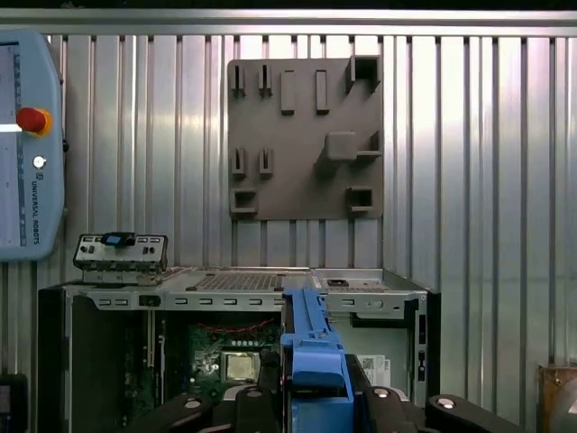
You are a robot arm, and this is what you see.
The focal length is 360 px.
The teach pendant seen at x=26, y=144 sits 17.5 inches from the camera.
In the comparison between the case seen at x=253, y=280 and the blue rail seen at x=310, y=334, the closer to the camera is the blue rail.
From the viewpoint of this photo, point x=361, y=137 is 18.9 inches away.
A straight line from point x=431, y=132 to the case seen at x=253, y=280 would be 12.6 inches long.
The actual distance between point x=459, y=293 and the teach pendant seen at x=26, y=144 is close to 23.7 inches.
